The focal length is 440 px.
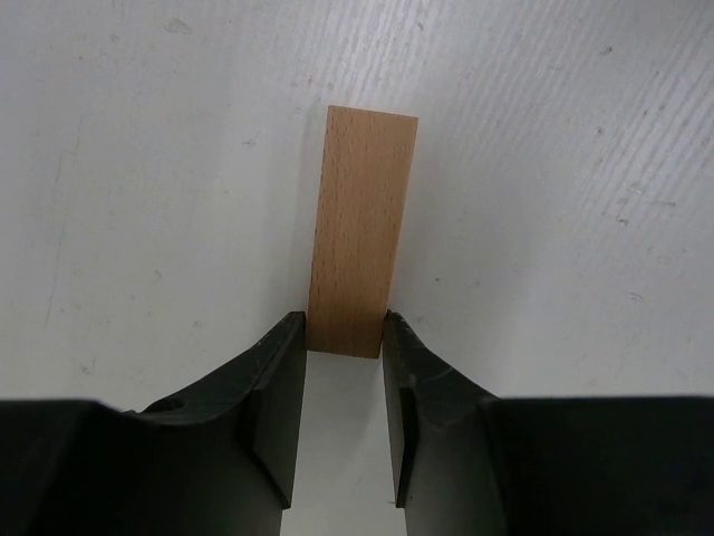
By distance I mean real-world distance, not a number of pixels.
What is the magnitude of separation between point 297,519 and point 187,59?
6.97 inches

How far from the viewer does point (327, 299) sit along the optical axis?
135 millimetres

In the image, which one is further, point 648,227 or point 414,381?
point 648,227

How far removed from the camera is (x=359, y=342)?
0.456ft

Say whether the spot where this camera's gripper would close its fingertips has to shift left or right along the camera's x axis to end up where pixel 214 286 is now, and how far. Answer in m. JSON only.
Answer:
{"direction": "left", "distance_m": 0.045}

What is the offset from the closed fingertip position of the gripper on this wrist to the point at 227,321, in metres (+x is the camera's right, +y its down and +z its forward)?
(-0.042, 0.000, 0.006)

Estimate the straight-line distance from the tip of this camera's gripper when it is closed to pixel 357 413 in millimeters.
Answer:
39

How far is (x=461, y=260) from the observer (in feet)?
0.465

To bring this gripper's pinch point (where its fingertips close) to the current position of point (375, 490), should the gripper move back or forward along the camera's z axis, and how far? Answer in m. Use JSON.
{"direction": "forward", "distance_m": 0.025}

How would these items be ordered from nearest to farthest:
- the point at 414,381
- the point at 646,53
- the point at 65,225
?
1. the point at 414,381
2. the point at 646,53
3. the point at 65,225

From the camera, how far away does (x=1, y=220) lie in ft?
0.490

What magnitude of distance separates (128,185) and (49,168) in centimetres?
2.7

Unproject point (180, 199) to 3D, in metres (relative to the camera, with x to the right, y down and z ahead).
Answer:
(-0.059, -0.025, 0.142)

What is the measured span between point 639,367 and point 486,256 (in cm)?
6.8

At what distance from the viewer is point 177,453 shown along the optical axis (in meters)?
0.048

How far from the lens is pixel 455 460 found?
4.4 cm

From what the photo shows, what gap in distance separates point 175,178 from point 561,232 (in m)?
0.124

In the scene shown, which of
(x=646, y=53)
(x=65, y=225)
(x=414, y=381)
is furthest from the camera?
(x=65, y=225)

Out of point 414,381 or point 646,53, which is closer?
point 414,381

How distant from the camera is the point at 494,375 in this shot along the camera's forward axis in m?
0.154

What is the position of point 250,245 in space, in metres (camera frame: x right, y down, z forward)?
(-0.037, -0.010, 0.145)

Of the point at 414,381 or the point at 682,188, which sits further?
the point at 682,188

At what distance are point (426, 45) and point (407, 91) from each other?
0.043 feet

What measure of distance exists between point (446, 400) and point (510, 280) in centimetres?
7.8

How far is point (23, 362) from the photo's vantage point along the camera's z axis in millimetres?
167

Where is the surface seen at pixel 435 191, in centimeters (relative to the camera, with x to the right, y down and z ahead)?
(2.3, -2.6, 13.5)

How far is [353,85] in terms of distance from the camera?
0.419 ft
